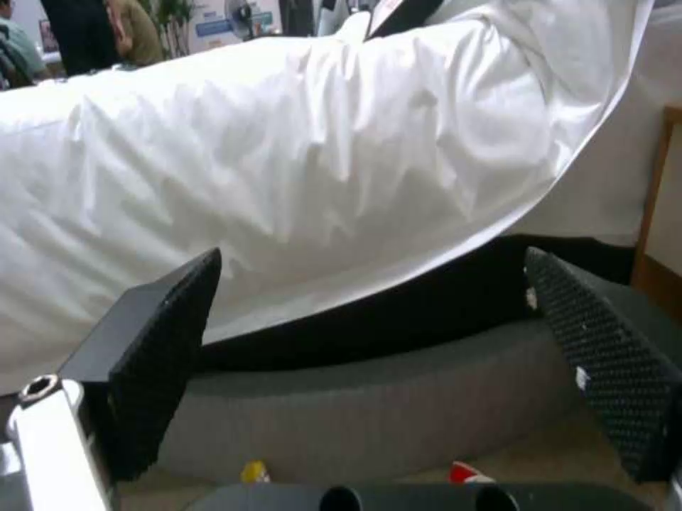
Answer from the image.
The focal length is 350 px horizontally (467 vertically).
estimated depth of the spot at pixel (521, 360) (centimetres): 55.8
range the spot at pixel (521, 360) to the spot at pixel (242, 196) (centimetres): 47.1
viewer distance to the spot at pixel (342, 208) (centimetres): 40.4
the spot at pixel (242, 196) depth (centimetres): 42.5
